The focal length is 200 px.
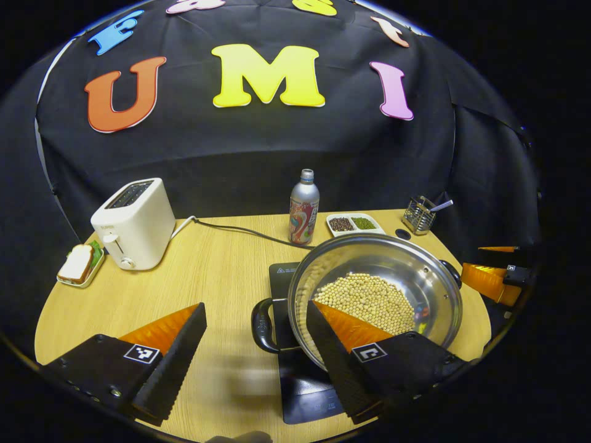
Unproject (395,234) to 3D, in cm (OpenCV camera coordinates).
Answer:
(28.3, 3.8, 50.3)

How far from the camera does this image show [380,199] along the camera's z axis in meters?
0.691

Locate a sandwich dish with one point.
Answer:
(77,264)

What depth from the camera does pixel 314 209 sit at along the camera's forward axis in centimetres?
39.9

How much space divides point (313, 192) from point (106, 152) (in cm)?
61.5

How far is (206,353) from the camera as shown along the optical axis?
8.10 inches

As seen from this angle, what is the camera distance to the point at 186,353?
0.079 metres

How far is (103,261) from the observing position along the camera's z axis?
29.2 cm

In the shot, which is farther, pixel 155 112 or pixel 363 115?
pixel 363 115

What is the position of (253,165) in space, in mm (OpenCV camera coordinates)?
(-111, -174, 511)

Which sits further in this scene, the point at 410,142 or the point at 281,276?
the point at 410,142

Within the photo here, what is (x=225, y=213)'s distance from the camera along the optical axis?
1.884 feet

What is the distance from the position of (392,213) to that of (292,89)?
1.712 ft

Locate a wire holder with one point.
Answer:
(418, 214)

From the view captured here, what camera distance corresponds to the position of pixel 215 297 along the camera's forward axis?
0.301m

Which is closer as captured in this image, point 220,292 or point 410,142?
point 220,292

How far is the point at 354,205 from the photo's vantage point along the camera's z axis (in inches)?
26.66

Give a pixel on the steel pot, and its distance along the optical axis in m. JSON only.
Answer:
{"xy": [424, 276], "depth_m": 0.267}

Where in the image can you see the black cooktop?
(308, 387)

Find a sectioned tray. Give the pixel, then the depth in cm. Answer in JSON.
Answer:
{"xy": [353, 223], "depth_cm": 51.0}

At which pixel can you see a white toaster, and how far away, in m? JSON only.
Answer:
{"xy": [135, 224], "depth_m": 0.257}

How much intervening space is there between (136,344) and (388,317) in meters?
0.289

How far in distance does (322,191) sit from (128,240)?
0.541m
